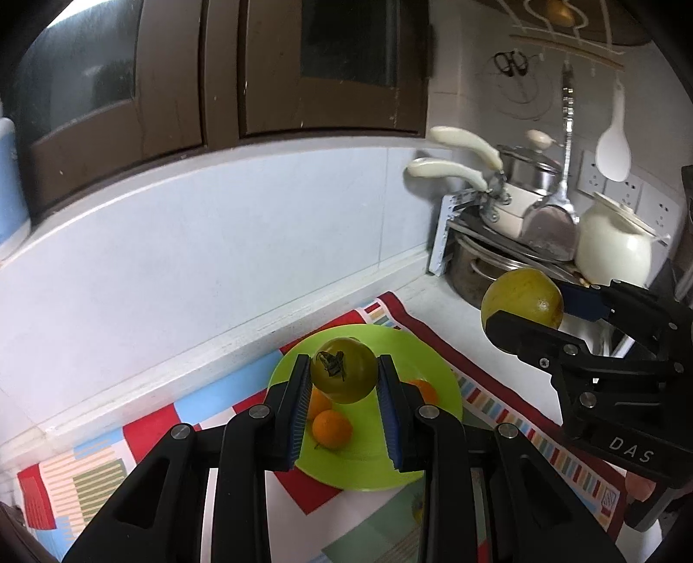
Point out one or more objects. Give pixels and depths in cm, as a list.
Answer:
- lime-green plate (368, 468): 21.7 cm
- green tomato (344, 370): 10.3 cm
- colourful patchwork mat (143, 433): 21.6 cm

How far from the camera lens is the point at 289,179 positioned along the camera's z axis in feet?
0.835

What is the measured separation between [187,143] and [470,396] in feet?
1.456

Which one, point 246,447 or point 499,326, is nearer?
point 246,447

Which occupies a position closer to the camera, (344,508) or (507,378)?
(344,508)

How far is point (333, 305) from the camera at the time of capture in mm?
376

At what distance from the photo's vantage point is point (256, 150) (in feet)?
0.787

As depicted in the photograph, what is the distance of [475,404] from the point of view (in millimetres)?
282

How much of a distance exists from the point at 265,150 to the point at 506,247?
361 millimetres

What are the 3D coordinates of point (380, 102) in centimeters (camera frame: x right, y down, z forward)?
(5.8, -30.3, 34.1)

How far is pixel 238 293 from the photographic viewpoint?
0.925 ft

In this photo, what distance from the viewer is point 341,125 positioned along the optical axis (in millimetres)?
324

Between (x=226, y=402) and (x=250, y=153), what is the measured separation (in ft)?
0.915

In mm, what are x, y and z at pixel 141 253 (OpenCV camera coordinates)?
(-182, -36, 188)

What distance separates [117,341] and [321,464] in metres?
0.243

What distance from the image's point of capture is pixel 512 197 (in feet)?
1.092

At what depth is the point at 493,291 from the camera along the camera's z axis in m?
0.126
